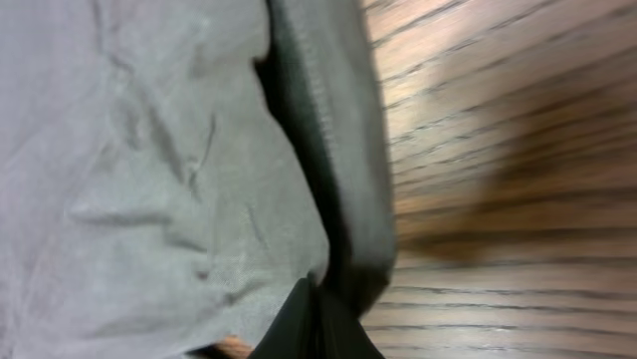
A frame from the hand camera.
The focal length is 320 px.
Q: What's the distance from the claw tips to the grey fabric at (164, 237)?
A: Around 9.4 centimeters
